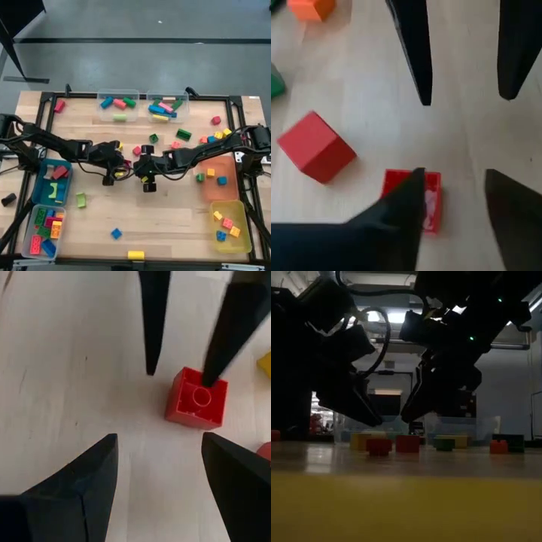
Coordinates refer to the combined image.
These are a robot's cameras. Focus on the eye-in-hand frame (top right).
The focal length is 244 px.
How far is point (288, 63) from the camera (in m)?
0.23
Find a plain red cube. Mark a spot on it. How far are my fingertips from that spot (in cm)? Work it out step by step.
Where the fingertips would meet: pixel (449, 180), depth ≈ 11.0 cm
Plain red cube: pixel (317, 147), depth ≈ 14.4 cm
Ahead = object depth - fingertip depth = 14.4 - 11.0 = 3.4 cm
Right of the fingertips ≈ -7.5 cm
Down from the fingertips ≈ -1.4 cm
Straight-line distance = sqrt(ahead^2 + right^2 + down^2) = sqrt(3.4^2 + (-7.5)^2 + (-1.4)^2) = 8.4 cm
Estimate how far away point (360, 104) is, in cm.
19.2
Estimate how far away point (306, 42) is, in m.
0.24
